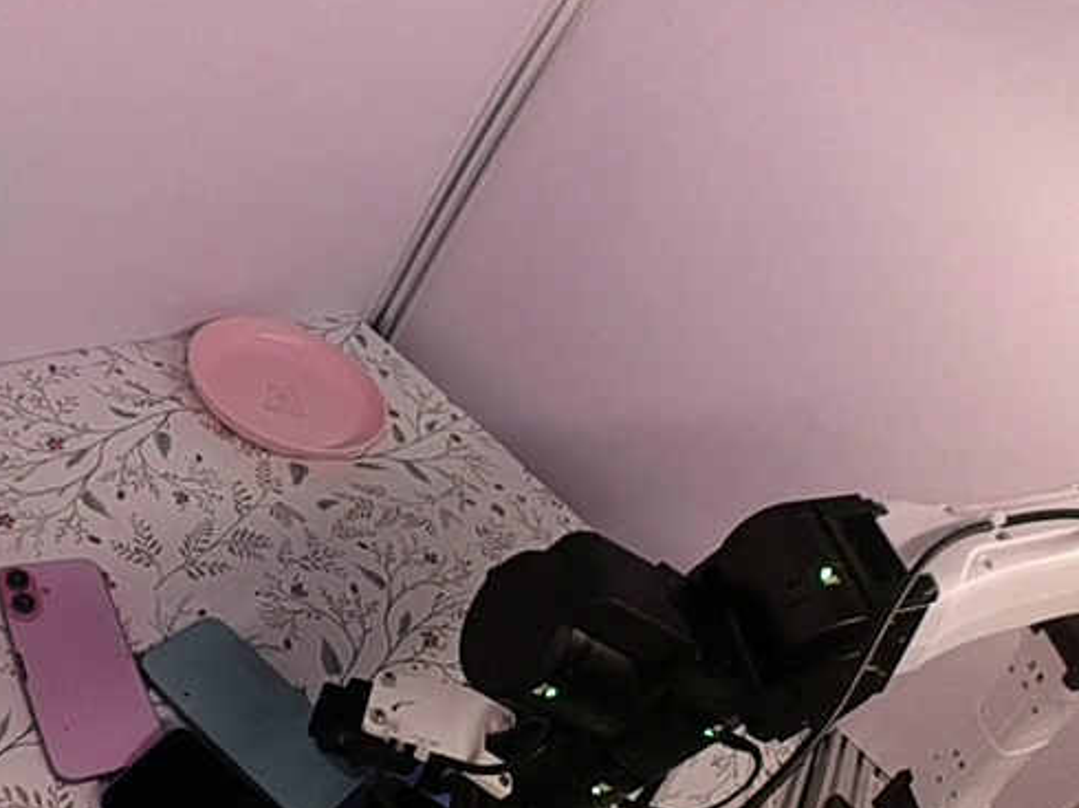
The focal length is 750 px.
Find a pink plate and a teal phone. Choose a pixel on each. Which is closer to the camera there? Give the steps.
Pink plate: pixel (276, 381), depth ~ 69.3 cm
Teal phone: pixel (216, 683), depth ~ 42.2 cm
Compare the depths: 42.2 < 69.3
Answer: teal phone
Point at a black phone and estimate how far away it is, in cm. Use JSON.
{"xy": [179, 789], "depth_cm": 35.8}
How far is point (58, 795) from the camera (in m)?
0.327
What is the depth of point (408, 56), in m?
0.624
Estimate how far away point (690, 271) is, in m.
0.723
